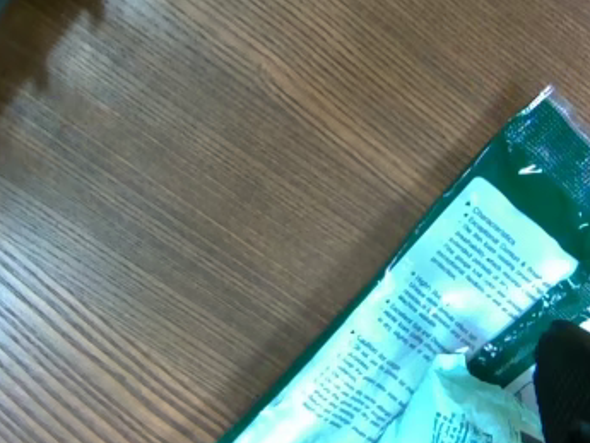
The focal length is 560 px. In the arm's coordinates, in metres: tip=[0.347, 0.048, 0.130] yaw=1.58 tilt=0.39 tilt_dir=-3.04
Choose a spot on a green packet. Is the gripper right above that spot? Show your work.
Green packet: pixel (553, 240)
Going straight down, the gripper lands at: (265, 216)
Error right in the picture ≈ 0.116 m
Error up in the picture ≈ -0.006 m
Picture right, in the arm's axes = (cos(yaw), sin(yaw)) = (cos(1.58), sin(1.58)) = (-0.009, 1.000)
Picture up, in the arm's axes = (-sin(yaw), cos(yaw)) = (-1.000, -0.009)
Move = error right × picture right + error up × picture up = 0.116 × (-0.009, 1.000) + (-0.006) × (-1.000, -0.009) = (0.005, 0.116) m
Goal = tip + move = (0.347, 0.048) + (0.005, 0.116) = (0.352, 0.164) m
Distance to move = √(0.005² + 0.116²) = 0.116 m
Lined up (within 0.02 m)? 0.116 ≥ 0.02, so no
